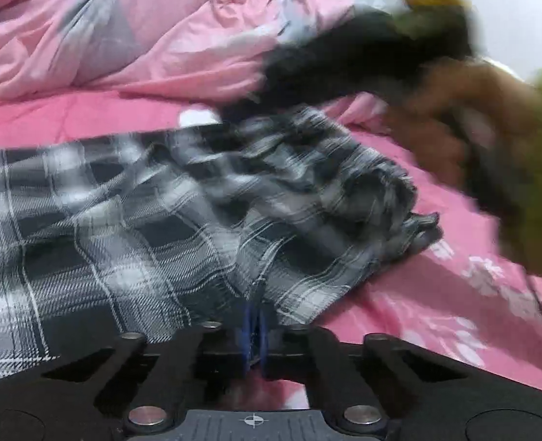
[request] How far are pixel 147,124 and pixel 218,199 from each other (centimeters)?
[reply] 23.1 centimeters
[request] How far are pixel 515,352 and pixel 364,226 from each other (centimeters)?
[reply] 13.9 centimeters
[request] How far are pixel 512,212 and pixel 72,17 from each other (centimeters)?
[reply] 53.7 centimeters
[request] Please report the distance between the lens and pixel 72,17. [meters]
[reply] 0.390 meters
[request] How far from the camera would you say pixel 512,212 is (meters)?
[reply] 0.179 meters
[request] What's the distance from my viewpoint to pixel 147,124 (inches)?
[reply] 16.0 inches
